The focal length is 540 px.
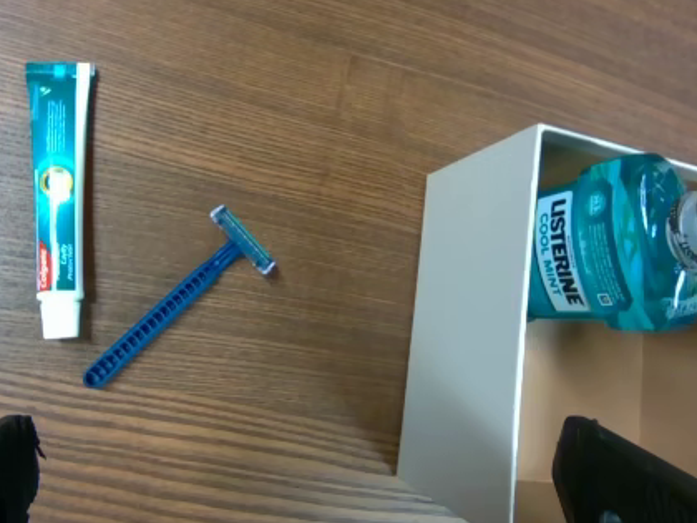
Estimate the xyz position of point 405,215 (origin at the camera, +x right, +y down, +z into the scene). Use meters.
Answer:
(0.034, -0.029, 0.338)

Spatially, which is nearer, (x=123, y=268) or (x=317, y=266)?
(x=123, y=268)

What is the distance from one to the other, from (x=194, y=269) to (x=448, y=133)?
0.19 meters

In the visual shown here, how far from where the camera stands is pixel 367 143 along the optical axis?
0.33 metres

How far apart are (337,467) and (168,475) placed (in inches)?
3.67

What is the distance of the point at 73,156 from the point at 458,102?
24.0 centimetres

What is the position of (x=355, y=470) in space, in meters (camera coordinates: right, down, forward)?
(0.004, 0.119, 0.311)

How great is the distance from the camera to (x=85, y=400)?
0.857 feet

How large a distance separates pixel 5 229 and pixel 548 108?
0.35m

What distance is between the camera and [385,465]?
31.7 cm

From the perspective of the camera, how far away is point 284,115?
316mm

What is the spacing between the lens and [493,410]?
9.54 inches

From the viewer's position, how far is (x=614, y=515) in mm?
83

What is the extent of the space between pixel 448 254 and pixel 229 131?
14.1cm

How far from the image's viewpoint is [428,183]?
34.2 cm

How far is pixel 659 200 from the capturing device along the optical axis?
0.748 feet

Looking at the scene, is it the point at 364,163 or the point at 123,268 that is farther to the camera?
the point at 364,163

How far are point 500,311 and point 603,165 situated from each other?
0.256 ft

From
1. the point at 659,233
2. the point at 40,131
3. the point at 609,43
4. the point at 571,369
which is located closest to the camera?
the point at 659,233

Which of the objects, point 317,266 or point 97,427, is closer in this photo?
point 97,427

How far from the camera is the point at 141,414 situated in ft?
0.89

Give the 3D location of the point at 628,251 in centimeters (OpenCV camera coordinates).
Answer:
(11.4, -0.4, 23.2)

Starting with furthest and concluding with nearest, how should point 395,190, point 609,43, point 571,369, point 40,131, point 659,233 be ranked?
point 609,43 → point 571,369 → point 395,190 → point 40,131 → point 659,233
